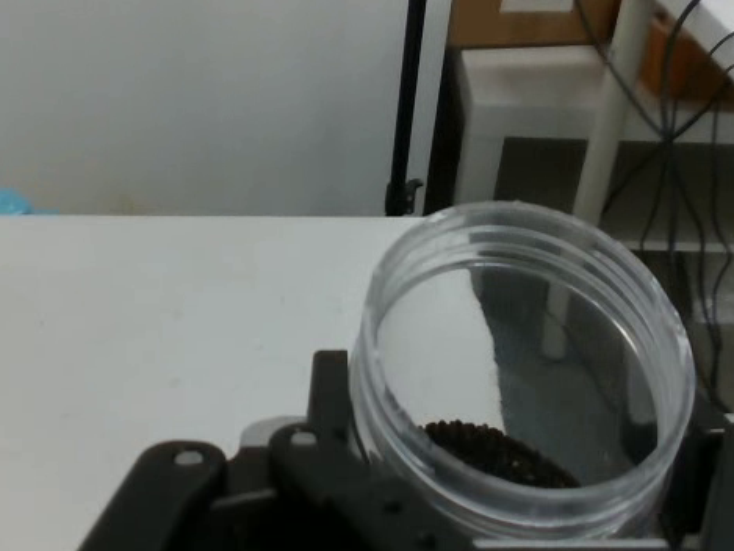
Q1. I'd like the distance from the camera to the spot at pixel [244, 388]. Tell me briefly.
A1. Looks like 0.76 m.

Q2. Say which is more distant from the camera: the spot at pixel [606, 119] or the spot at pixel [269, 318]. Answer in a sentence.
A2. The spot at pixel [606, 119] is the farther one.

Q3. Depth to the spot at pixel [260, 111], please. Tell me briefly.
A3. Maybe 1.29 m.

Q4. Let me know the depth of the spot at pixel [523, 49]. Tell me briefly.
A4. Around 1.45 m.

